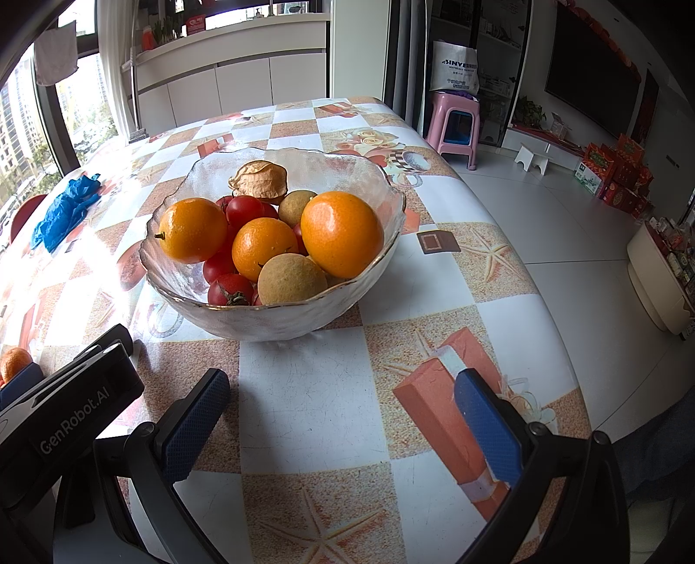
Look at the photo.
(1) How far is the spot at pixel column 357, row 272 from me, looking through this camera? No need to be exact.
Solution: 102mm
(2) distance camera the spot at pixel column 143, row 276
No need to be exact.
Solution: 149mm
(3) How far away from the viewer does the spot at pixel column 540, row 195 sit? No need to be exact.
Solution: 1334mm
(4) depth from camera for the spot at pixel column 529, row 394
No need to be exact.
Solution: 101mm
(5) Tell me the distance from the viewpoint to the spot at pixel column 266, row 322. No need to be exact.
Solution: 88mm
(6) Estimate depth: the spot at pixel column 141, row 142. No need to be exact.
Solution: 339mm
